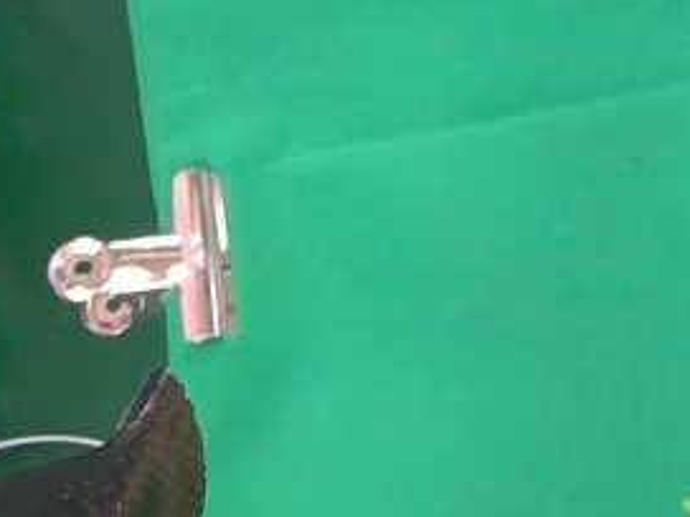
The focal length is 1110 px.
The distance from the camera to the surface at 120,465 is 12.5cm.
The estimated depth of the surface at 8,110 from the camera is 149.9cm.
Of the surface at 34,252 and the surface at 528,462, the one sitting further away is the surface at 34,252.
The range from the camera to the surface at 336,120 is 45.5cm.
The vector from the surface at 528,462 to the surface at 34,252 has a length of 110.9cm.
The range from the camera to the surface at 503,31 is 46.3cm.
